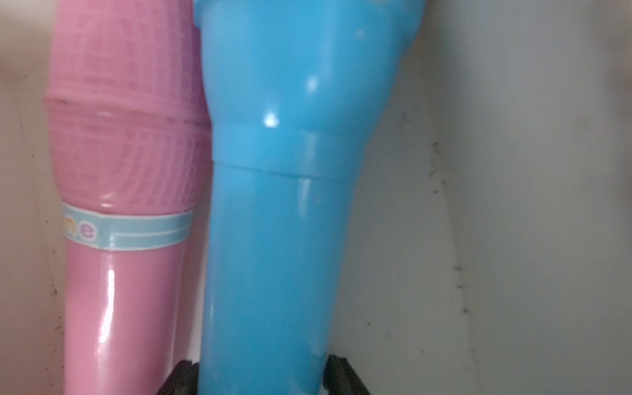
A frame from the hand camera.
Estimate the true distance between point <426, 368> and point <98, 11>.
12.4 cm
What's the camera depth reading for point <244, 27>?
5.6 cm
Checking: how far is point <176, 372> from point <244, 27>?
8.6 cm
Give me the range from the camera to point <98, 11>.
6.5 cm
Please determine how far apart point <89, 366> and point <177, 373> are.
2.6 cm
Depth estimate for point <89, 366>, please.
7.7 cm
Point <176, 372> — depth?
8.2 cm
